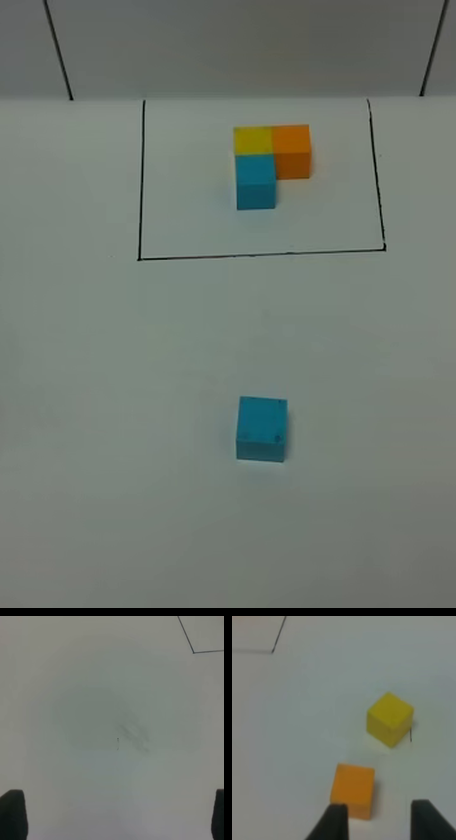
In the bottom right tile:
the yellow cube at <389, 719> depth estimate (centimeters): 41
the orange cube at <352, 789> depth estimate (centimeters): 36
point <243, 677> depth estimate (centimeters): 51
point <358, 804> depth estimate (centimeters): 35
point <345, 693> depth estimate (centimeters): 49
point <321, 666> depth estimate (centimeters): 52
